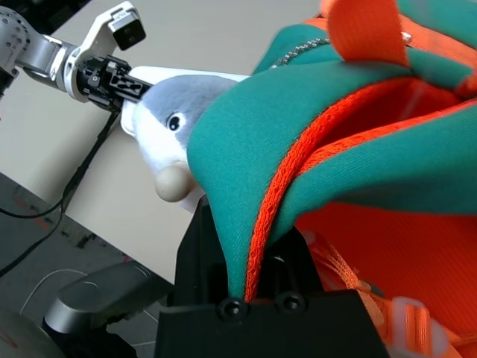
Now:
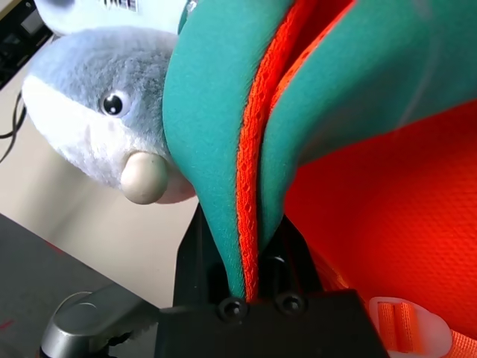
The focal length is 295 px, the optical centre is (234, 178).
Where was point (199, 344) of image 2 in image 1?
on the gripper
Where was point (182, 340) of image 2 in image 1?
on the gripper
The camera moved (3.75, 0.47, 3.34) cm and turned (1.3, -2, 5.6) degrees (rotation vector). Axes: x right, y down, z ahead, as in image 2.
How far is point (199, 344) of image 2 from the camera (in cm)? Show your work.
Same point in image 1: it moves with the camera, so can't triangulate
Depth ≈ 6.1 cm
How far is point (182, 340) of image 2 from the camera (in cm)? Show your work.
Same point in image 1: it moves with the camera, so can't triangulate
Depth ≈ 6.2 cm
